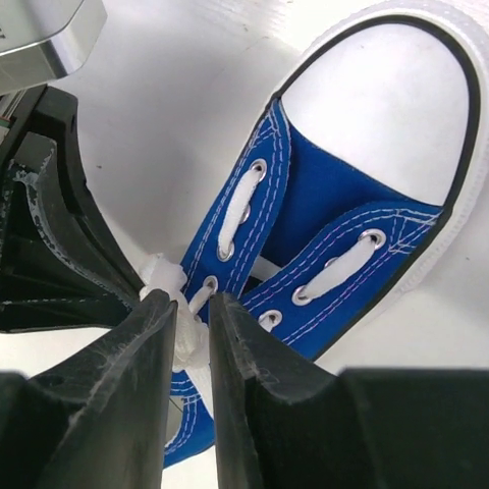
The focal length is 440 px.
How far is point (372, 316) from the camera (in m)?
0.203
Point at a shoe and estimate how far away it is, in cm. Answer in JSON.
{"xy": [340, 209], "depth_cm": 15.9}
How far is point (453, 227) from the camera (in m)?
0.158
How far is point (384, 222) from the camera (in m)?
0.155
